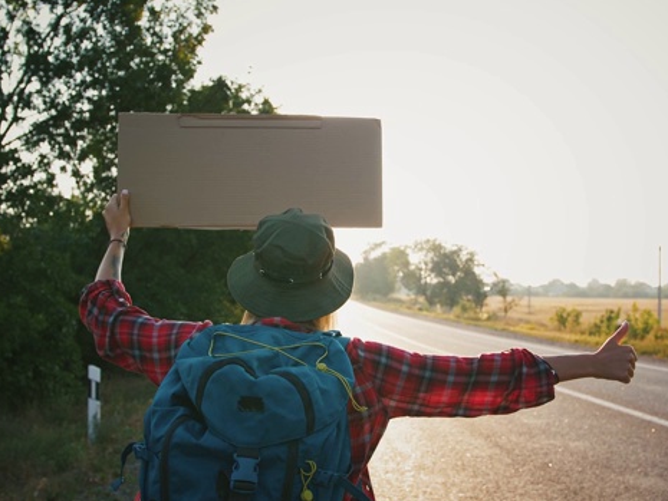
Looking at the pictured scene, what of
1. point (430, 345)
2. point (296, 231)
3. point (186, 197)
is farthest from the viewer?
point (430, 345)

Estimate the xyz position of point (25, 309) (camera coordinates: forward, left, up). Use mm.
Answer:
(10195, 4553, -871)

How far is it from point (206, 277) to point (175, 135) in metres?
12.6

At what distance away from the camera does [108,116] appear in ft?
33.3

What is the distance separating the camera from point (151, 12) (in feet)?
35.0

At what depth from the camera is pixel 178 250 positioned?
14.2 m

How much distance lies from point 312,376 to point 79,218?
12272mm

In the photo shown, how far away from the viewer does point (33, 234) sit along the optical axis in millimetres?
11230

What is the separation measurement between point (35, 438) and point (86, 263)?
7309 millimetres

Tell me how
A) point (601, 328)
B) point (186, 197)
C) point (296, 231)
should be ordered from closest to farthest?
1. point (296, 231)
2. point (186, 197)
3. point (601, 328)

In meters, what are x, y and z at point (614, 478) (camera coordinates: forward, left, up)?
(5.85, -2.50, -2.04)

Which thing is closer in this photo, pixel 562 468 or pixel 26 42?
pixel 562 468

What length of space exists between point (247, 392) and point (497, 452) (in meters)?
6.25

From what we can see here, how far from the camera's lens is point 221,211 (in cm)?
213

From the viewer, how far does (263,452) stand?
4.79ft

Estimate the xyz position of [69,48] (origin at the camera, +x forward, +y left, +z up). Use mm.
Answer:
(9960, 3823, 2937)

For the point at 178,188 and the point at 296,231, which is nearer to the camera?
the point at 296,231

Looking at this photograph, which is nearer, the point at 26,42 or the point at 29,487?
the point at 29,487

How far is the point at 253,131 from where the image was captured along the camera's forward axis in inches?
83.1

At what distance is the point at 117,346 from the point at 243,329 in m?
0.53

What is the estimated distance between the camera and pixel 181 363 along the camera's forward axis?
5.18 feet

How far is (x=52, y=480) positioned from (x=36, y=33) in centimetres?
676

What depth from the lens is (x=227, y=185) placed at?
2137mm
